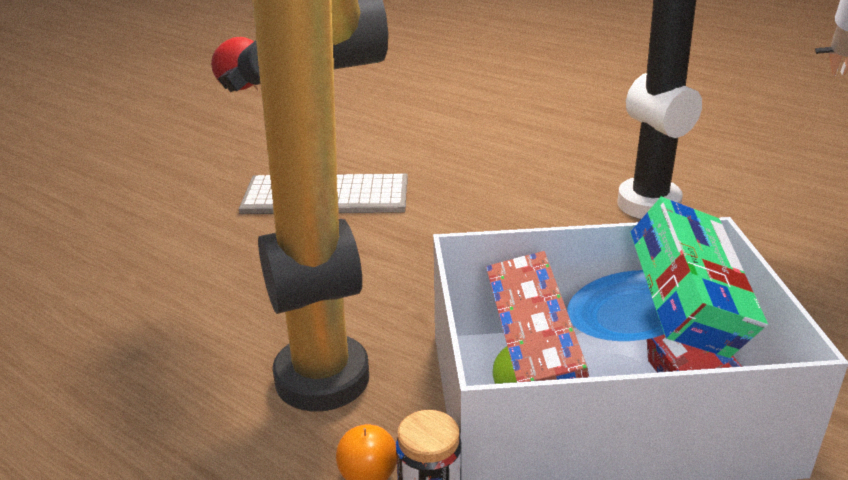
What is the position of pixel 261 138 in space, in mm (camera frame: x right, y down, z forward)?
(-352, -220, 1731)

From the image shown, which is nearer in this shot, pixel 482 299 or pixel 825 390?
pixel 825 390

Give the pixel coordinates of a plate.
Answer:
(616,308)

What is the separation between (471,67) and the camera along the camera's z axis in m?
2.08

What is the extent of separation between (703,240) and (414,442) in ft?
1.38

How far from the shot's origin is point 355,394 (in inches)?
40.35

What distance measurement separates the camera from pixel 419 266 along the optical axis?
129.4 centimetres

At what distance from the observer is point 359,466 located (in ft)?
2.87

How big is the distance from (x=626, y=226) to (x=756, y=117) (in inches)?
35.07

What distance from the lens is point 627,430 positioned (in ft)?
2.77

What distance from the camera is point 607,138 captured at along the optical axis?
1.70m

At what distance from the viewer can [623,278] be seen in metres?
1.06

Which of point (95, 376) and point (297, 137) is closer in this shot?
point (297, 137)

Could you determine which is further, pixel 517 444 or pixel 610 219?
pixel 610 219

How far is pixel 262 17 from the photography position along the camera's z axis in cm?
73.2

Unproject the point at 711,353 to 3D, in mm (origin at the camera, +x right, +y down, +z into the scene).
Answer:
(338, 134, 942)

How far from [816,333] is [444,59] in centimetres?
145.1

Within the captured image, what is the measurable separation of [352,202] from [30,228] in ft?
1.88
